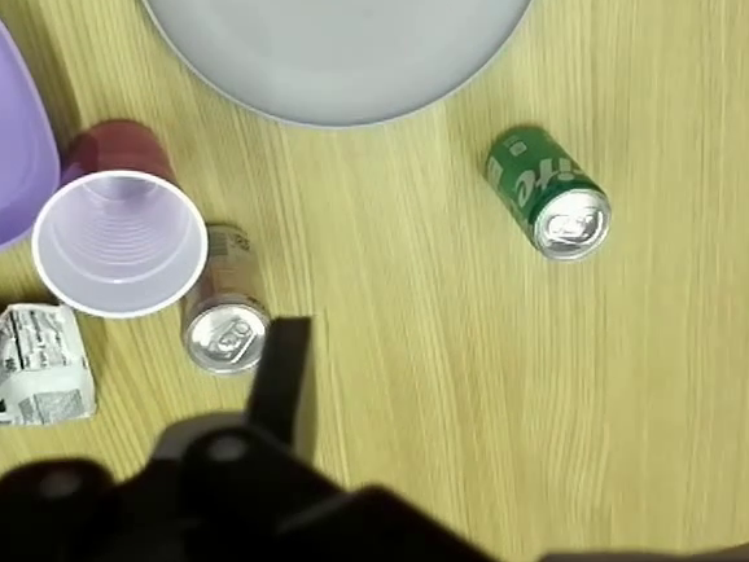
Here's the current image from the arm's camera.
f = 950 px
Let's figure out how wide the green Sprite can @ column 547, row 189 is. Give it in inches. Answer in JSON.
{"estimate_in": 2.2}

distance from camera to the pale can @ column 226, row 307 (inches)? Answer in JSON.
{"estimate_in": 22.5}

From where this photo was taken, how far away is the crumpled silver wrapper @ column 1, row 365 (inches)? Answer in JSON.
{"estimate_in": 25.0}

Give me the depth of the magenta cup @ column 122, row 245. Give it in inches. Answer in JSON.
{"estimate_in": 23.2}

